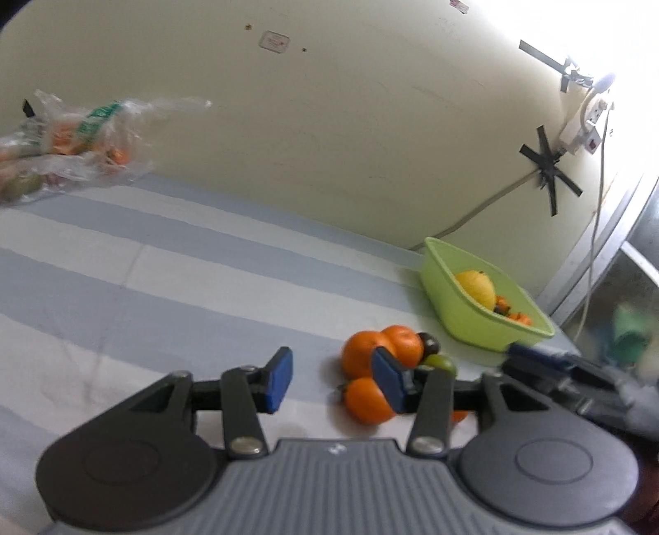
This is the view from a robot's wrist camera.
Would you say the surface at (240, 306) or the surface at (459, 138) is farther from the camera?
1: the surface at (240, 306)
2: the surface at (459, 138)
2: the surface at (459, 138)

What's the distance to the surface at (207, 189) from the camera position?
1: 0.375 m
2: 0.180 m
1: 0.375 m

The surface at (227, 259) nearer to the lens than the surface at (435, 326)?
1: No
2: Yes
2: Yes

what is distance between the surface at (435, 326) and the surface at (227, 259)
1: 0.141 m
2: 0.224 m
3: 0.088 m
2: 0.224 m

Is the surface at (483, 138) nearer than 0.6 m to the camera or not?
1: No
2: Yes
2: Yes

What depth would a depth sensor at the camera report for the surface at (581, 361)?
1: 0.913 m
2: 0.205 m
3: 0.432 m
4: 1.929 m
2: 0.205 m

